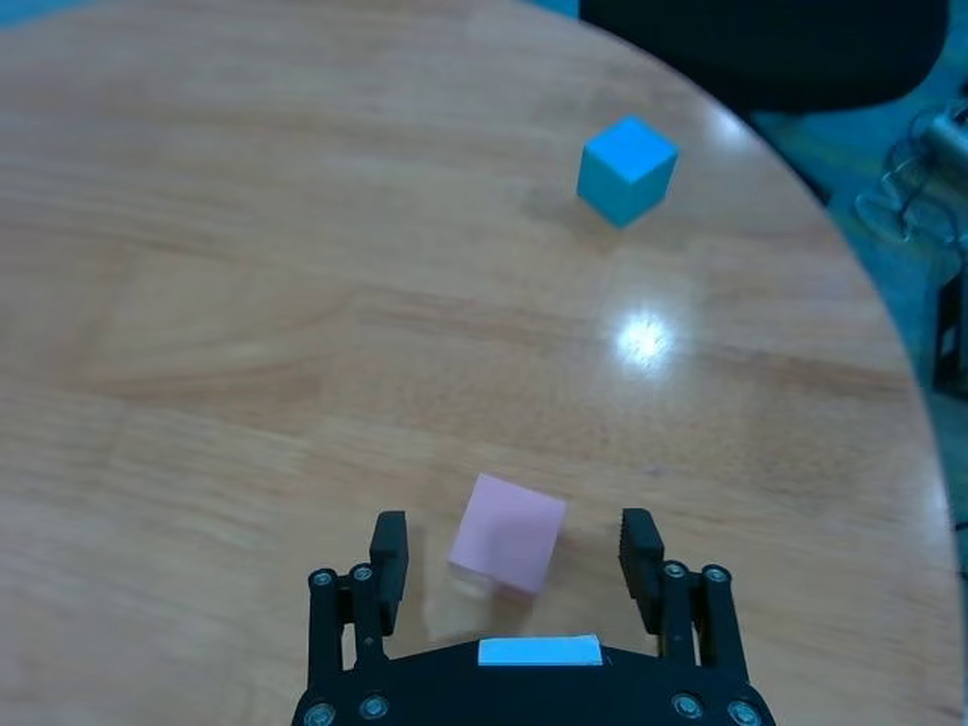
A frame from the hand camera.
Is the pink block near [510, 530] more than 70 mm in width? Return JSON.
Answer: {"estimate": false}
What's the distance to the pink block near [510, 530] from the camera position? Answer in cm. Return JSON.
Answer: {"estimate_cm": 18.4}
